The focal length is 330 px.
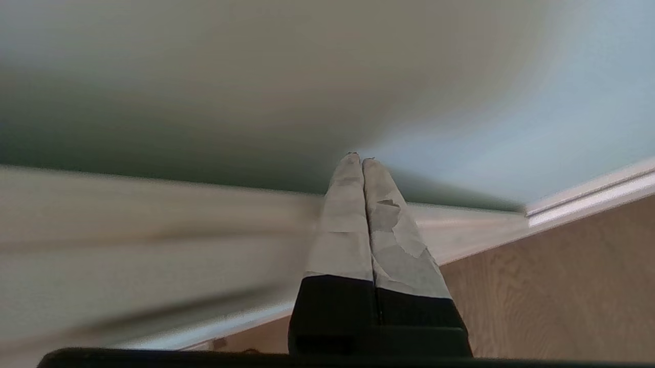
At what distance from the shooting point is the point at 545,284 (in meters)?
0.696

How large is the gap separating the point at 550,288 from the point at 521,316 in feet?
0.286

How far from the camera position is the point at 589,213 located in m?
0.623

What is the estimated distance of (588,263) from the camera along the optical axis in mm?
660

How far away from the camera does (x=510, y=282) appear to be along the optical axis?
28.71 inches

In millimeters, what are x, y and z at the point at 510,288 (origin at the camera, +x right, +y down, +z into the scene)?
(401, 233, 728)

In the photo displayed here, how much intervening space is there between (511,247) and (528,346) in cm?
21.1

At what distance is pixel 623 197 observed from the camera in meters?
0.586

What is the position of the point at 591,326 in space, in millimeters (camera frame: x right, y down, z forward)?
(518, 285, 649)

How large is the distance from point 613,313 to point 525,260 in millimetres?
171

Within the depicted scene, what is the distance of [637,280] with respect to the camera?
0.621 metres

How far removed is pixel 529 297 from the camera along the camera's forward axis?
0.708 m

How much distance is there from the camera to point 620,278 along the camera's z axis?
63.3cm

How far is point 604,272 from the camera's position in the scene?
2.121 feet

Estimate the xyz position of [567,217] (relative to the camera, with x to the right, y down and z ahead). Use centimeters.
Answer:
(45.5, 6.4, 63.0)
